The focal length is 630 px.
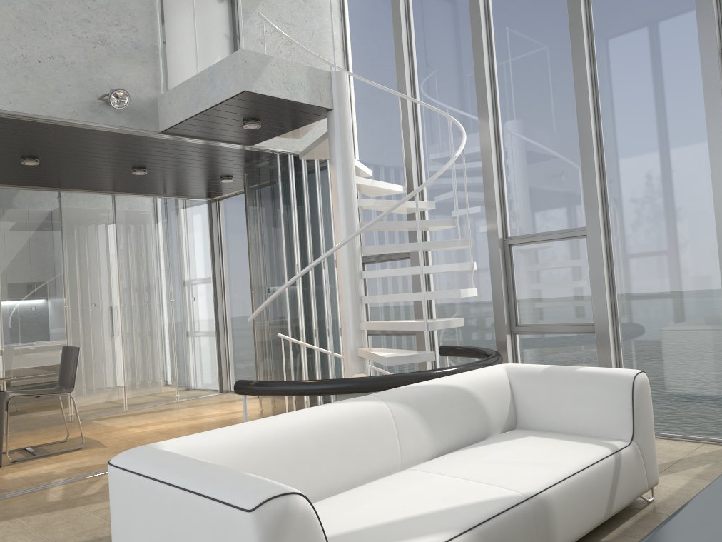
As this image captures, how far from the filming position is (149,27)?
5.34 metres

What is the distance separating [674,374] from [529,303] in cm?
127

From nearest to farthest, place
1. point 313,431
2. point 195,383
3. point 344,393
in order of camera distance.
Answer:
1. point 313,431
2. point 344,393
3. point 195,383

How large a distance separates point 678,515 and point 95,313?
6.91 meters

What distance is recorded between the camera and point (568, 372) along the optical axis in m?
3.57

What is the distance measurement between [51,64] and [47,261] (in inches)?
123

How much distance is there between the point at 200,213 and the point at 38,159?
114 inches

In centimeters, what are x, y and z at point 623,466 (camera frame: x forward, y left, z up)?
(308, -128, -95)

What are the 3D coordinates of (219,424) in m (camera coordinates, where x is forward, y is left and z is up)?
(6.47, 1.45, -1.57)

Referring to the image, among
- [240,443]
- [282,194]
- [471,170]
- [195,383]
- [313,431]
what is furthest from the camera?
[195,383]

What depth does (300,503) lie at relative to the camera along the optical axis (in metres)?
1.70

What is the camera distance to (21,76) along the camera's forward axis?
459 cm

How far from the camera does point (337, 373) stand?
667 cm

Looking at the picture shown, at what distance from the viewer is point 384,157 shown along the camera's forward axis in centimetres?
661

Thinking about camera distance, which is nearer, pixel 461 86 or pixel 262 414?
pixel 461 86

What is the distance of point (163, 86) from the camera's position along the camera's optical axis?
5344mm

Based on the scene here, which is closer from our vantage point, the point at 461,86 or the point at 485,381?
the point at 485,381

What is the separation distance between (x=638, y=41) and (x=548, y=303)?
2.13 m

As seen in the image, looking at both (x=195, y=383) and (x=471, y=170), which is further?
(x=195, y=383)

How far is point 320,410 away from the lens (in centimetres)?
283

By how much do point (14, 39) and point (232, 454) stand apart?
3799 mm

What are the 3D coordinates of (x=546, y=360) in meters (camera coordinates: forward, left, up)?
(5.34, -1.56, -0.75)

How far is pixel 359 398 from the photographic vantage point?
3046mm
